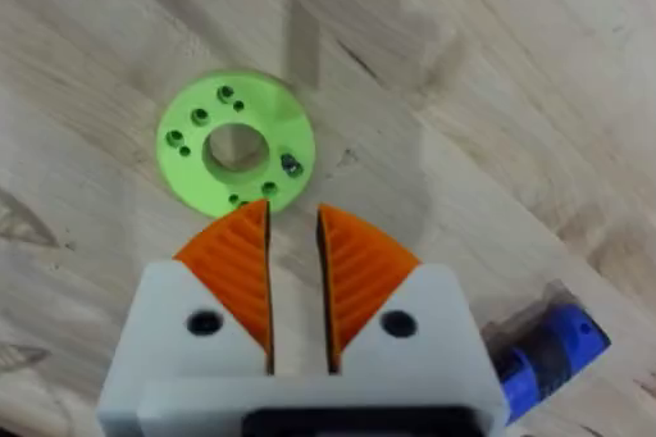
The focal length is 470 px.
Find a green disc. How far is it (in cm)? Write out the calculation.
Position in the image: (235, 98)
Opposite edges: (156, 149), (312, 135)
Apparent size = sqrt((312 - 156)**2 + (149 - 135)**2) = 157 px
Actual size ~ 8.7 cm
Depth = focal length * actual size / apparent size = 470 * 8.7 / 157 = 26.0 cm
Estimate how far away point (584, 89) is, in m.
0.271
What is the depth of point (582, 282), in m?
0.336
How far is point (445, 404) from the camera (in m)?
0.102
